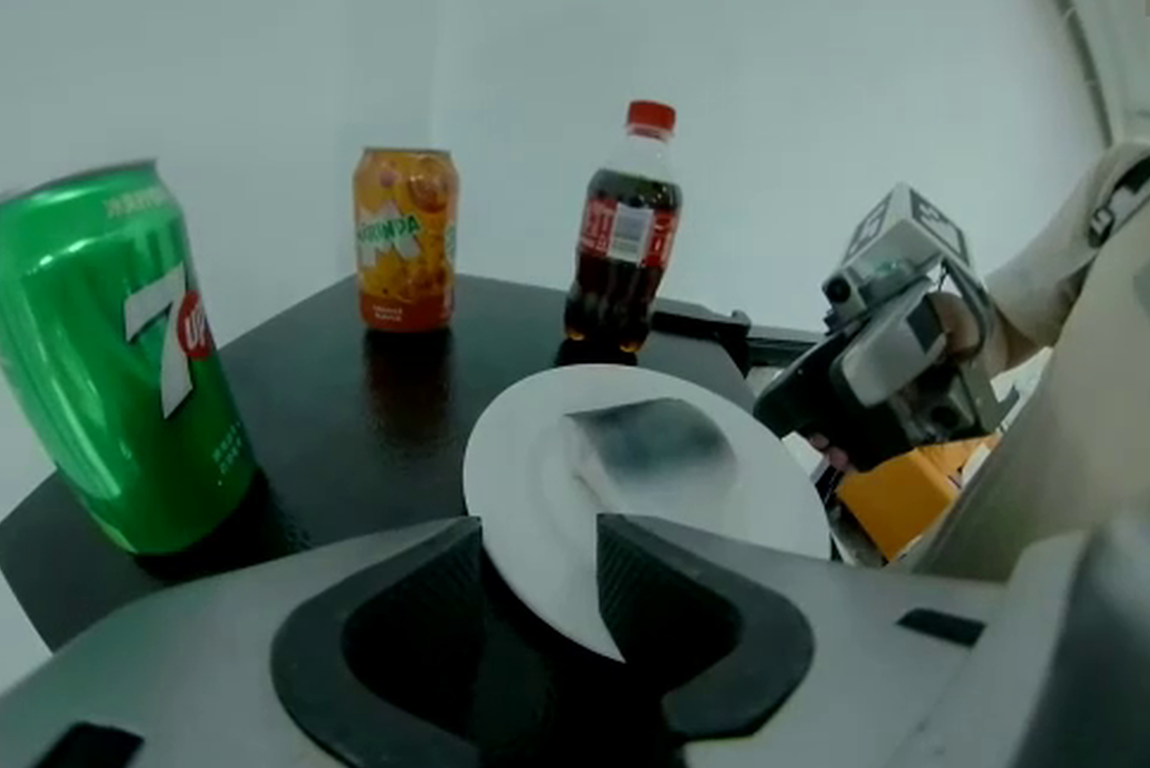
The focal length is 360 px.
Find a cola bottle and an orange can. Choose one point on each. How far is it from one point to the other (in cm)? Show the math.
Cola bottle: pixel (633, 205), depth ~ 19.2 cm
Orange can: pixel (407, 189), depth ~ 18.2 cm
Difference in the image plane ~ 12.6 cm
Depth difference = 19.2 - 18.2 = 1.0 cm
Total distance = sqrt(difference in the image plane**2 + depth difference**2) = sqrt(12.6**2 + 1.0**2) = 12.6 cm
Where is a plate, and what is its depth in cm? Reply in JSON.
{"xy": [538, 510], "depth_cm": 12.7}
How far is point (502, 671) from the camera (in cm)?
9.5
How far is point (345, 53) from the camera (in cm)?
33.5
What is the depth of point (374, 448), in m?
0.149
